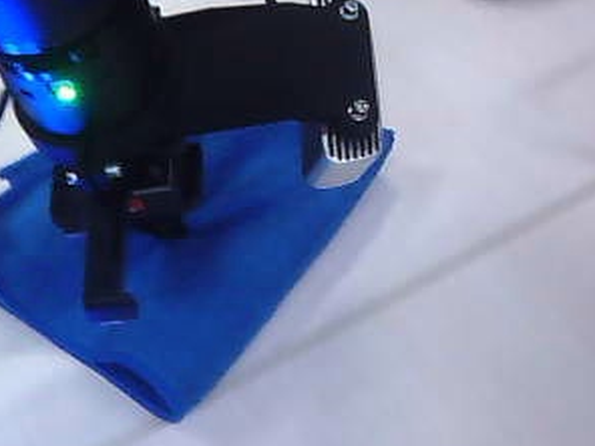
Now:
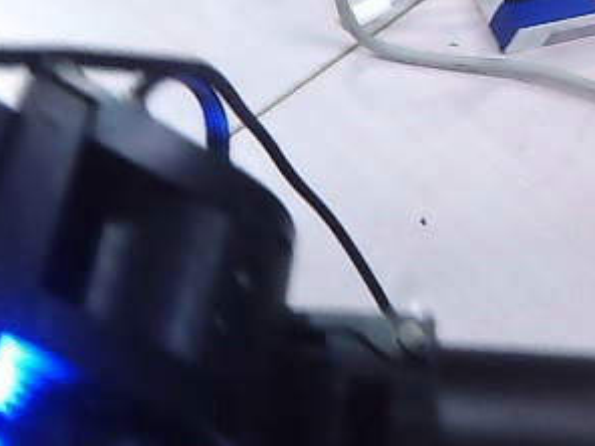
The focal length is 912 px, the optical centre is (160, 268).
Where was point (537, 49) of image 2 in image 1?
out of view
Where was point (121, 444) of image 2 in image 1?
moved
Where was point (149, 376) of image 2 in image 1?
moved
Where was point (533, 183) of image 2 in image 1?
out of view
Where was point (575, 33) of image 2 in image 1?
out of view
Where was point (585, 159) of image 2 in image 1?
out of view
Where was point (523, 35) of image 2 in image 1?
out of view
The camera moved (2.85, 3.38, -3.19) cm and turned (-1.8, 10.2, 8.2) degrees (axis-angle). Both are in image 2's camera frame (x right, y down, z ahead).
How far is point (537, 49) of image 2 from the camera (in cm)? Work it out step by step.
Match in image 1: out of view, so can't triangulate
Depth ≈ 51.0 cm
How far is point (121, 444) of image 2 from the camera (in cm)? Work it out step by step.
Match in image 1: it moved, so can't triangulate
Depth ≈ 14.4 cm
